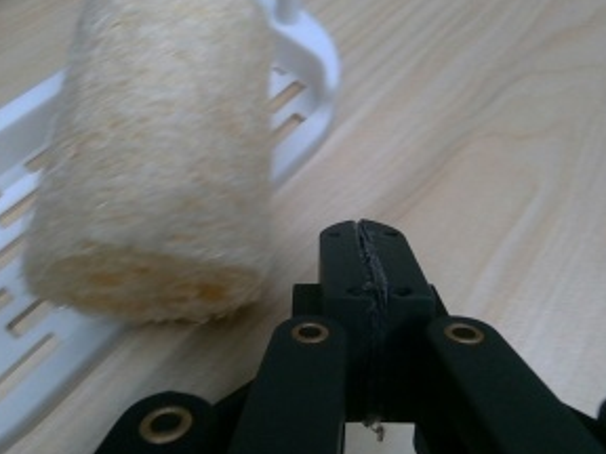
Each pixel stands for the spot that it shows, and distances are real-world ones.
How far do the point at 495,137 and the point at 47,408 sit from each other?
0.157m

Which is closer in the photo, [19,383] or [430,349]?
[430,349]

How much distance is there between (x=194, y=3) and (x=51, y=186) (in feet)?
0.173

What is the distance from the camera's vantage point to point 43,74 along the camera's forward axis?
0.152 metres

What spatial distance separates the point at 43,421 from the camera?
108 mm

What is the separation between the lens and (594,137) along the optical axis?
164 mm

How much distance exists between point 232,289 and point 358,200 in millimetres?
57

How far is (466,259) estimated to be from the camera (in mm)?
136

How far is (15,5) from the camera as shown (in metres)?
0.164

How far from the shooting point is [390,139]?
0.503 ft

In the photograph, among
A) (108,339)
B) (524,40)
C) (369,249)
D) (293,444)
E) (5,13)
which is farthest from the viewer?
(524,40)

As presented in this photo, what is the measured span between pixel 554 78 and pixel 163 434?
0.186 m

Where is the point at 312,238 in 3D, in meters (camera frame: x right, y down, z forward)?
(0.003, 0.003, 0.135)

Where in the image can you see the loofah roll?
(156,158)

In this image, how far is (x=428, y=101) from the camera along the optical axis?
0.163 meters

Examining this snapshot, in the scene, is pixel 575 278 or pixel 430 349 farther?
pixel 575 278

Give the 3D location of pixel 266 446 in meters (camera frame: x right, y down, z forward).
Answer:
(-0.004, 0.024, 0.049)

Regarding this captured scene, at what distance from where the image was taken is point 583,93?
173 millimetres
